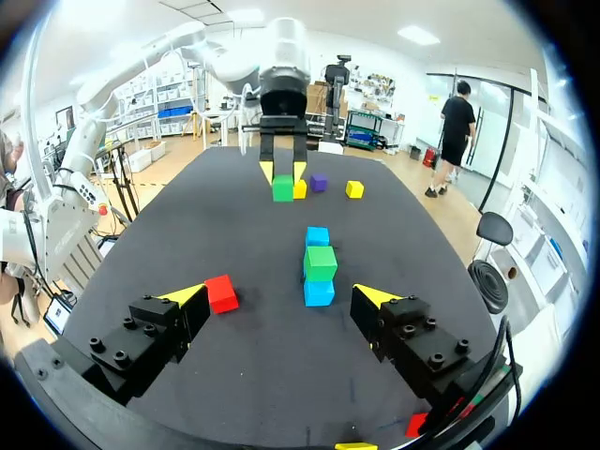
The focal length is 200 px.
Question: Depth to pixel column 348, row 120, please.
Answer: 3615 millimetres

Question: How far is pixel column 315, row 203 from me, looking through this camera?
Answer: 412 millimetres

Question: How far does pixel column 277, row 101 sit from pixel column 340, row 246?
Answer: 244 millimetres

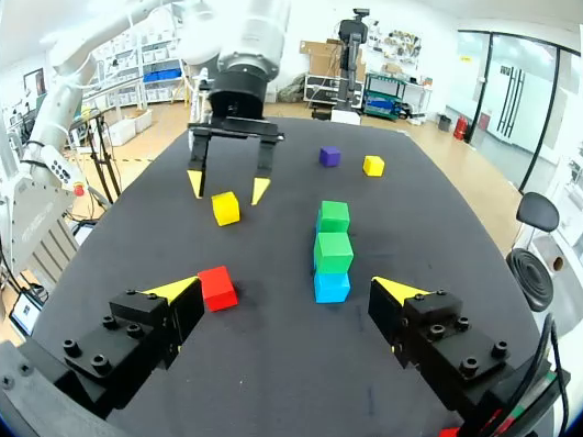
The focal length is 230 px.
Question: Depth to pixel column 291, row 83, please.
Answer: 3586 millimetres

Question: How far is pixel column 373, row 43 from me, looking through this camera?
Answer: 3093 millimetres

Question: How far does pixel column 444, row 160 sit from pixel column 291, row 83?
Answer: 2807 millimetres

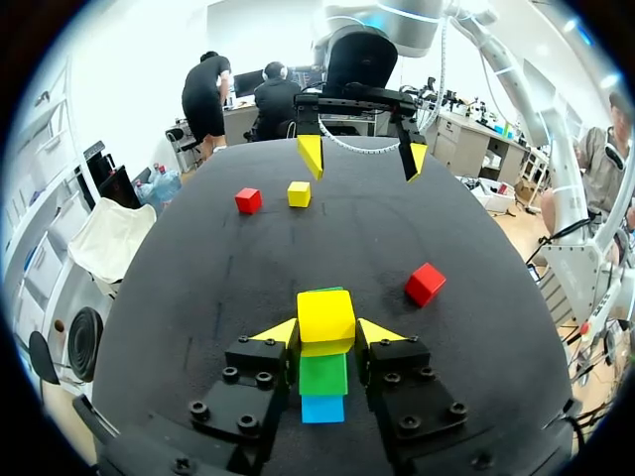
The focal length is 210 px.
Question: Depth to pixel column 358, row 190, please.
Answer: 371 millimetres

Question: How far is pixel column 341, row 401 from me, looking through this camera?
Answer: 120 millimetres

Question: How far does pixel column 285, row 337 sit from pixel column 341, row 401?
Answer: 82 millimetres

